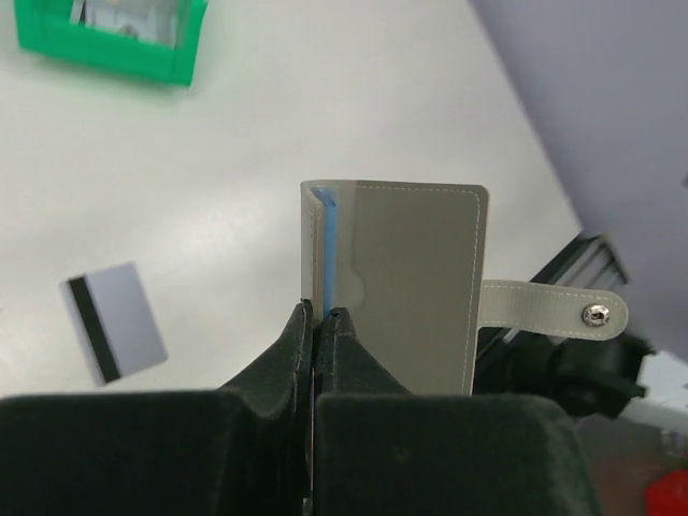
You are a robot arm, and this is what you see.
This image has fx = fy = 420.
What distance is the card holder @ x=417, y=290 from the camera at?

Approx. 0.182 m

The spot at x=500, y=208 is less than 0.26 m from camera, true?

No

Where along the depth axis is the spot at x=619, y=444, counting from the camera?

Approx. 0.598 m

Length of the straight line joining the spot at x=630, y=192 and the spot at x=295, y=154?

Approx. 0.508 m

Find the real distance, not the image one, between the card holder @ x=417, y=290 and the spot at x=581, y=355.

Approx. 0.331 m

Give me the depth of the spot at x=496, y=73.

Approx. 0.628 m

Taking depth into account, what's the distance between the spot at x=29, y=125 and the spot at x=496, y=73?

Approx. 0.589 m

